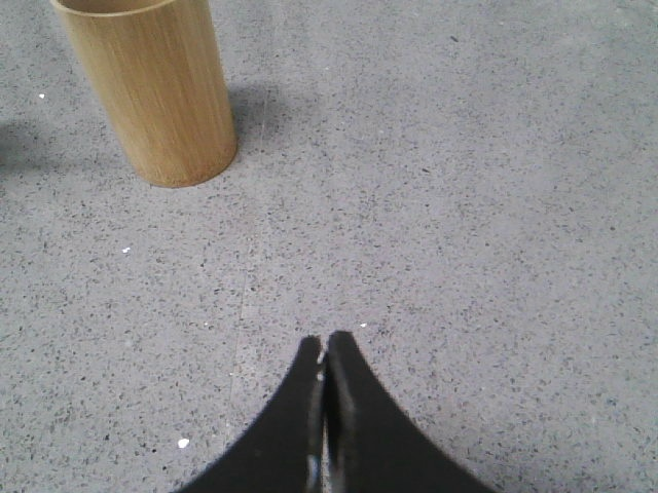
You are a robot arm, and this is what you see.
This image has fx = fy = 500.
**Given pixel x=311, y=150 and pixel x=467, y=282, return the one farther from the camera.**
pixel x=311, y=150

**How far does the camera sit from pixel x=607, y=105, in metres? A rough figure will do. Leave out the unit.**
0.41

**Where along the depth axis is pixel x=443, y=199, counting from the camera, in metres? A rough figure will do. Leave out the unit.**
0.35

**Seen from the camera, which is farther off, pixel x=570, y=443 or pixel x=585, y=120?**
pixel x=585, y=120

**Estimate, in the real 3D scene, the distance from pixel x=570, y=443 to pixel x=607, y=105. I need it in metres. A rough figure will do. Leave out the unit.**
0.28

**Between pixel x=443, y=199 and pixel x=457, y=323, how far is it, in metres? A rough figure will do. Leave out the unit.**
0.09

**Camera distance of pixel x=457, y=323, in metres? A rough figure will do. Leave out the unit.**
0.29

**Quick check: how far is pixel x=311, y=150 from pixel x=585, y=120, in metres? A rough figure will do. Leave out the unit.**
0.21

